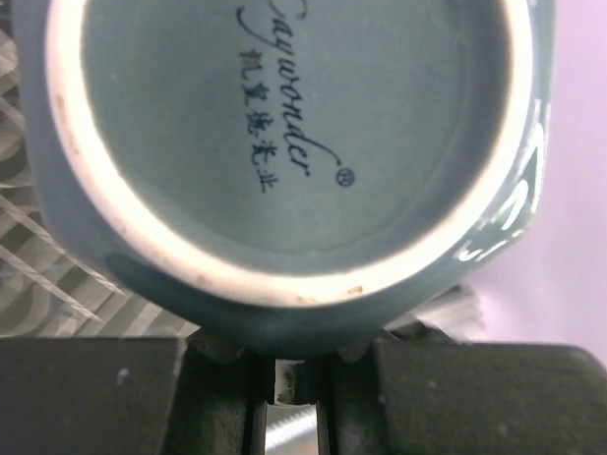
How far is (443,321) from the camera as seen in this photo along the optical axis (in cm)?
88.0

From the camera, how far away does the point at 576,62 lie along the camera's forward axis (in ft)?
2.309

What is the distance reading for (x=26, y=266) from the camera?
0.442 m

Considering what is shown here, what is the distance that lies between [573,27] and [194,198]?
892 millimetres

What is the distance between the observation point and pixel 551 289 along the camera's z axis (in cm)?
79.0

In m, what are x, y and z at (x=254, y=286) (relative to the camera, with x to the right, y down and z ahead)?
(-0.008, 0.010, 0.063)

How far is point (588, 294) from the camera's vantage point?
2.404ft

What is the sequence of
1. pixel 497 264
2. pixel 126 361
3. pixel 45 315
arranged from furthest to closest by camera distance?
pixel 497 264 > pixel 45 315 > pixel 126 361

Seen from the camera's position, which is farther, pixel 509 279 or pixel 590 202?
pixel 509 279

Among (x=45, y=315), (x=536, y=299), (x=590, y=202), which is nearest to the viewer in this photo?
(x=45, y=315)

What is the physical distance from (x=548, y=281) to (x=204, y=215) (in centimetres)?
90.0

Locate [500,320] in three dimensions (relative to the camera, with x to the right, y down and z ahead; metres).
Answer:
(0.456, 0.216, 0.892)

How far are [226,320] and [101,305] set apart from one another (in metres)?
0.506

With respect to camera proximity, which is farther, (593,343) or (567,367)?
(593,343)

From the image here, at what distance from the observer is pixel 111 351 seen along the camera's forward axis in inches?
1.35

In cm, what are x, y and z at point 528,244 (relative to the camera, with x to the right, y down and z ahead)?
(47.7, 3.5, 81.6)

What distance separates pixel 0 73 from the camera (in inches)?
18.94

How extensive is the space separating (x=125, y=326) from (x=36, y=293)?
11.9 centimetres

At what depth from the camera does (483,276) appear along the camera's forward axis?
917 millimetres

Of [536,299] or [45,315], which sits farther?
[536,299]

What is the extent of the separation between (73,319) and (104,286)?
5.3cm

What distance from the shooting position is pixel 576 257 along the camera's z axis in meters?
0.744
